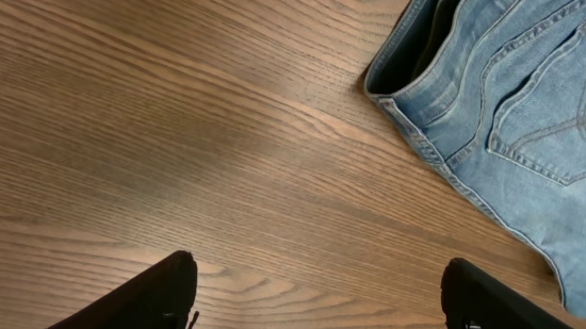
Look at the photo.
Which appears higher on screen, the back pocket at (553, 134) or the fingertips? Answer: the back pocket at (553, 134)
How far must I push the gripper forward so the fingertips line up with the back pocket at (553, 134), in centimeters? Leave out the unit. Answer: 25.6
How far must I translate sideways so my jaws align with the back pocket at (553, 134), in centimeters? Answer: right by 24.0
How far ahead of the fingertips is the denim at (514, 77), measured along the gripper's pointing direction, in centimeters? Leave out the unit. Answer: 25.7
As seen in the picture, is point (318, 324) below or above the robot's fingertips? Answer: below
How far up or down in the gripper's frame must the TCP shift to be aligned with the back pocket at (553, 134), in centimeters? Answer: down by 7.2
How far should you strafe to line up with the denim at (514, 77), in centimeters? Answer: right by 18.5
